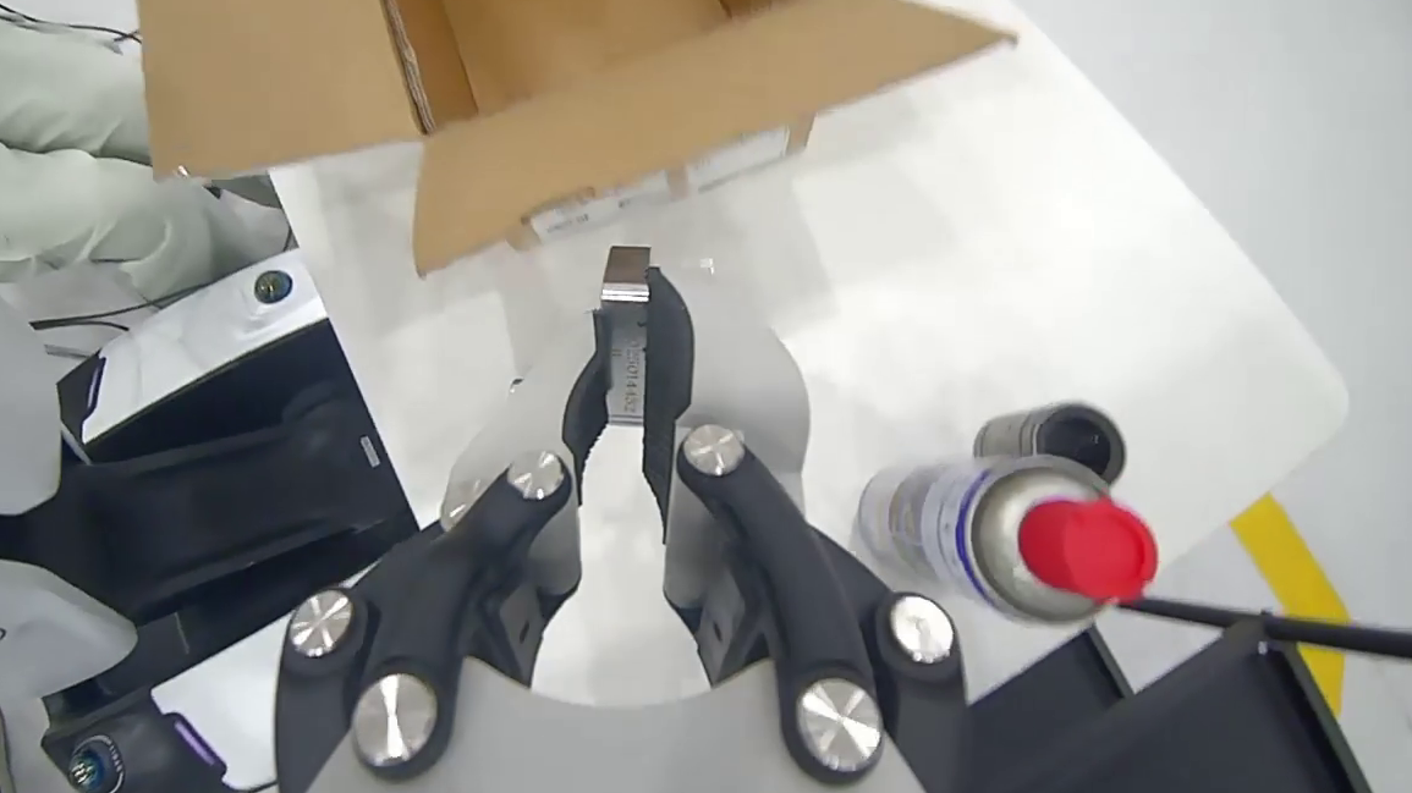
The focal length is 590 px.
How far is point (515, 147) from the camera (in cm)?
26.4
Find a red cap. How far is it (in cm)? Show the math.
Position in the image: (1093, 549)
Edges: (1021, 551), (1156, 548)
Size in pixels = sqrt((1156 - 1021)^2 + (551 - 548)^2) = 135 px
True size ≈ 4.3 cm
Distance from the camera = focal length * true size / size in pixels = 590 * 4.3 / 135 = 18.8 cm
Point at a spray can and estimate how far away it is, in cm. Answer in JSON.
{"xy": [1028, 535], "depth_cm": 20.6}
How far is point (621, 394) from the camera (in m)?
0.130
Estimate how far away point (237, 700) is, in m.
0.601
